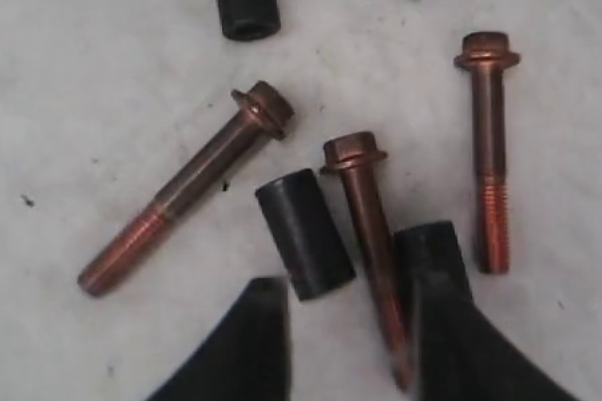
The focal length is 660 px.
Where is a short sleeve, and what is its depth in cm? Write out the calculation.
Pixel: (305, 235)
Opposite edges: (281, 176), (329, 292)
Apparent size = √((329 − 281)² + (292 − 176)²) = 126 px
Physical size ≈ 3.5 cm
Depth = focal length × physical size / apparent size = 660 × 3.5 / 126 = 18.3 cm
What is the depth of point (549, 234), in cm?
21.6
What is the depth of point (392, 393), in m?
0.194
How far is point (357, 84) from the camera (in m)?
0.215
